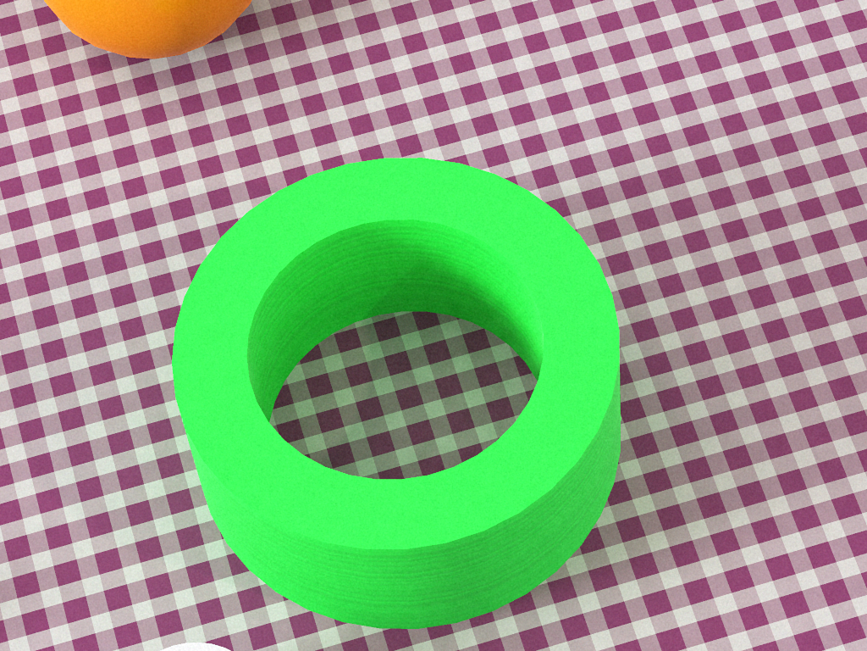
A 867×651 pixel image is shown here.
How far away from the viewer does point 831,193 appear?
82.8 centimetres

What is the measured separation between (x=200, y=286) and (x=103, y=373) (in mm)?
58

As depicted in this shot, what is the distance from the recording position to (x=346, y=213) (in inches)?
30.62

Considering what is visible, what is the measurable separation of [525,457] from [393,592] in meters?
0.050

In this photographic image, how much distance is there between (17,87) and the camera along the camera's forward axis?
2.831 ft

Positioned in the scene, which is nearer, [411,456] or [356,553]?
[356,553]

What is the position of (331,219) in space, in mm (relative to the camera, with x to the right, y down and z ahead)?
(-27, -28, 777)

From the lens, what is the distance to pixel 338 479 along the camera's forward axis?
73.9cm

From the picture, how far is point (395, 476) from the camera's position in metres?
0.792

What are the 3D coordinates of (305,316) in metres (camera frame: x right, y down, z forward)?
(-0.034, -0.002, 0.798)

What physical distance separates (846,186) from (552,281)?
0.362 ft

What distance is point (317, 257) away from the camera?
780mm

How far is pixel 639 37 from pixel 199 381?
7.27 inches

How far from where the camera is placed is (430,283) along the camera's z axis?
0.803m

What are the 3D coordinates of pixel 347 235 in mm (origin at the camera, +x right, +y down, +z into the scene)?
(-23, -24, 778)

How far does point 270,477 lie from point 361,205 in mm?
82

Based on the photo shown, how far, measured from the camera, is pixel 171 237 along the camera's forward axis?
2.737 feet

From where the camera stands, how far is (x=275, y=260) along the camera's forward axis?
2.532 feet

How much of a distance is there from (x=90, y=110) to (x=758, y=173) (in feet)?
0.633

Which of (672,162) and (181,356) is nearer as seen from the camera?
(181,356)

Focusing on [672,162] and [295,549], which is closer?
[295,549]
